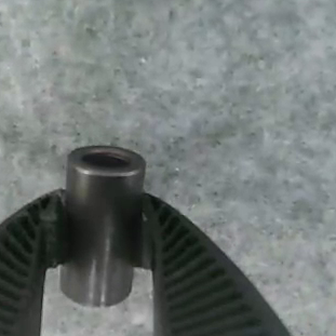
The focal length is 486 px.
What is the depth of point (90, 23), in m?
0.125
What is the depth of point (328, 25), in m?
0.122
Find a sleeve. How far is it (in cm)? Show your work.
Location: (102, 219)
Opposite edges: (98, 306), (108, 145)
Span in pixels = sqrt((108 - 98)^2 + (306 - 145)^2) = 161 px
True span: about 3.9 cm
Depth = focal length * true span / span in pixels = 486 * 3.9 / 161 = 11.8 cm
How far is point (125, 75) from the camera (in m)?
0.127
